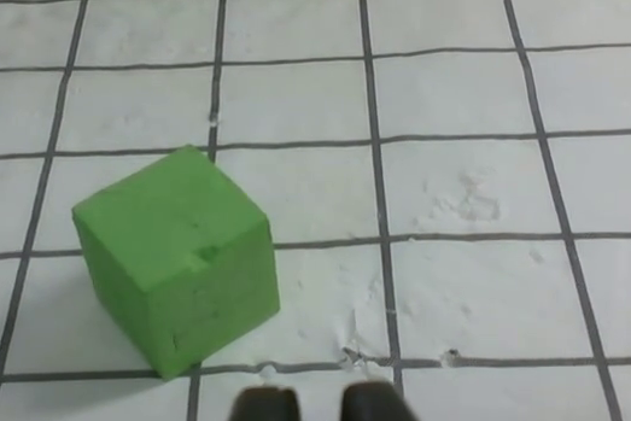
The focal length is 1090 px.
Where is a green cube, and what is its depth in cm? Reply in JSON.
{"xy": [169, 226], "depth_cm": 25.3}
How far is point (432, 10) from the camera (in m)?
0.37
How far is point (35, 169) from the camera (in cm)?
32.5
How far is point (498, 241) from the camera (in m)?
0.29
